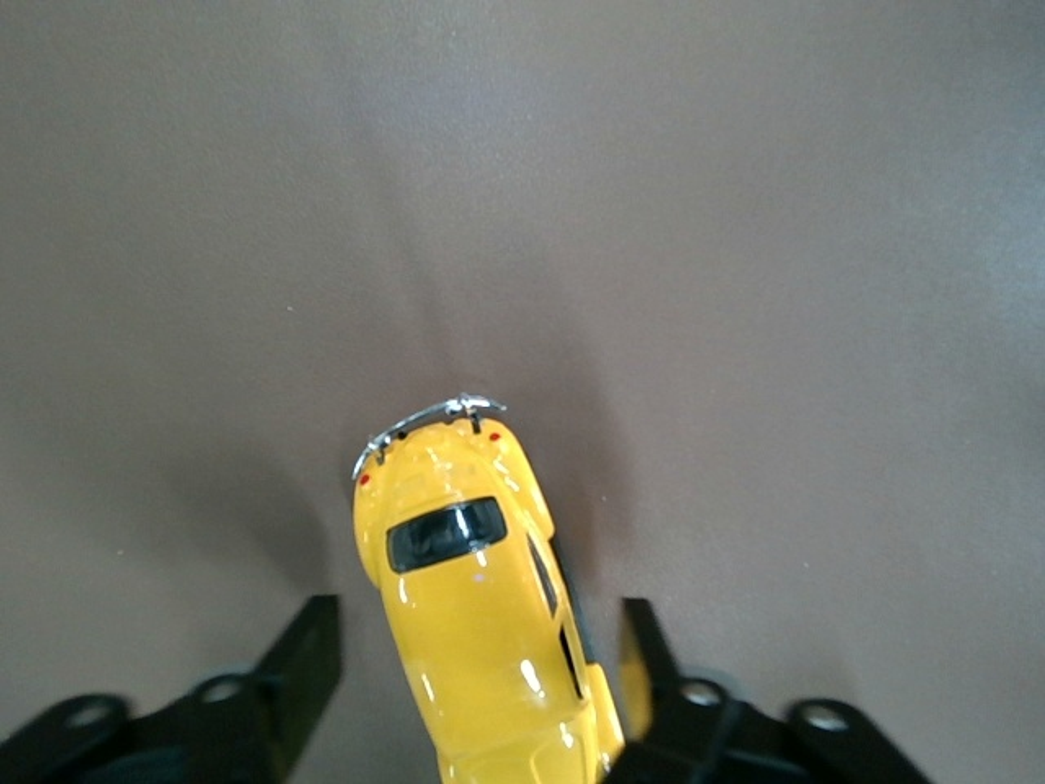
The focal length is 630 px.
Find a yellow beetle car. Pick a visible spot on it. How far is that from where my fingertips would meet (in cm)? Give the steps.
Where the fingertips would meet: pixel (484, 624), depth ≈ 16.4 cm
Yellow beetle car: pixel (454, 530), depth ≈ 13.8 cm
Forward = object depth - fingertip depth = 13.8 - 16.4 = -2.6 cm
Right of the fingertips ≈ -0.5 cm
Down from the fingertips ≈ -3.0 cm
Total distance = √(forward² + right² + down²) = √((-2.6)² + (-0.5)² + (-3.0)²) = 4.0 cm
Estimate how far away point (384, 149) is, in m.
0.157
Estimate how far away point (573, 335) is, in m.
0.165
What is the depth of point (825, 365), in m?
0.172
